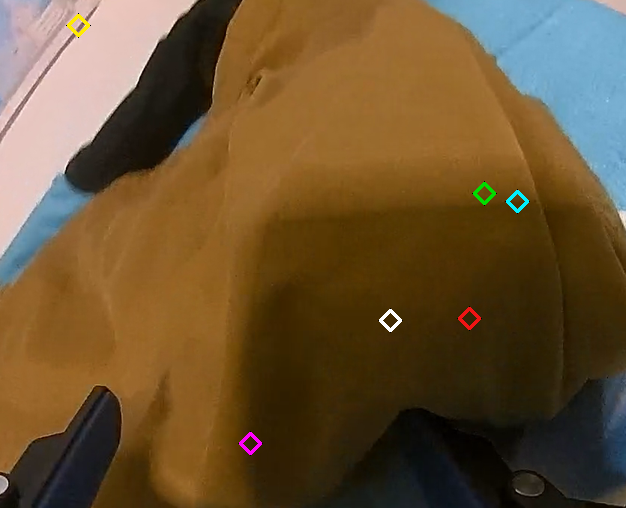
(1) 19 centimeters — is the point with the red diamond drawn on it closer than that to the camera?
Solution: Yes
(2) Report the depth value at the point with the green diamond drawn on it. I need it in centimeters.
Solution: 7.4 centimeters
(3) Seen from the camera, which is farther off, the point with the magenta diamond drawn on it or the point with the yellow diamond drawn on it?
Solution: The point with the yellow diamond drawn on it
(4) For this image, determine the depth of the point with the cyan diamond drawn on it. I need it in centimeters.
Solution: 7.3 centimeters
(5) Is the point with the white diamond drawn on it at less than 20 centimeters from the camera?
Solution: Yes
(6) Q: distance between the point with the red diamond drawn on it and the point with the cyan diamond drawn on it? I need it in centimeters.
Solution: 2.2 centimeters
